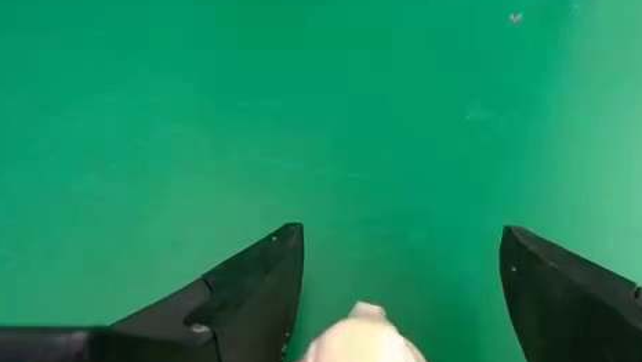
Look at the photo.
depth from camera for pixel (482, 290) 12.4 cm
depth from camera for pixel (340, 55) 17.5 cm
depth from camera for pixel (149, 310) 7.1 cm
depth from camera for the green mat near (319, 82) 16.6 cm
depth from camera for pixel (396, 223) 13.5 cm
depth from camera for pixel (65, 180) 13.7 cm
